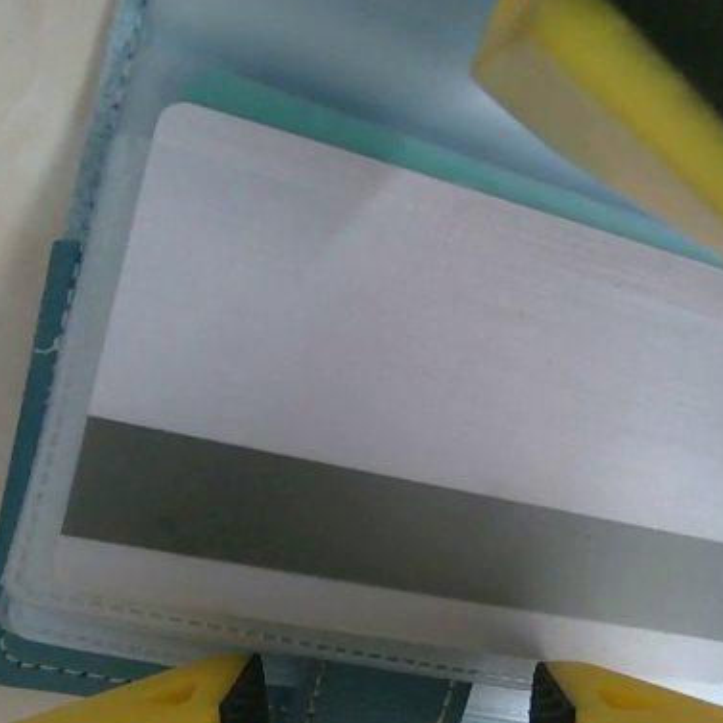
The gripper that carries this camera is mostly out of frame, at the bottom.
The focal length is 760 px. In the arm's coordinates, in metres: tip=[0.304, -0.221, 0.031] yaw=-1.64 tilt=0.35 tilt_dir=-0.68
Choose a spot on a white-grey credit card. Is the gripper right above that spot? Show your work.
White-grey credit card: pixel (426, 376)
Where the gripper would land: (400, 696)
Offset right in the image ≈ 0.003 m
Offset up in the image ≈ 0.039 m
Image right, in the arm's axes = (cos(yaw), sin(yaw)) = (cos(-1.64), sin(-1.64)) = (-0.069, -0.998)
Image up, in the arm's axes = (-sin(yaw), cos(yaw)) = (0.998, -0.069)
Move = offset right * image right + offset up * image up = 0.003 * (-0.069, -0.998) + 0.039 * (0.998, -0.069) = (0.039, -0.006) m
Target = tip + move = (0.304, -0.221) + (0.039, -0.006) = (0.343, -0.227) m
Length of the move = sqrt(0.039^2 + (-0.006)^2) = 0.039 m
Lined up (within 0.02 m)? 0.039 >= 0.02, so no
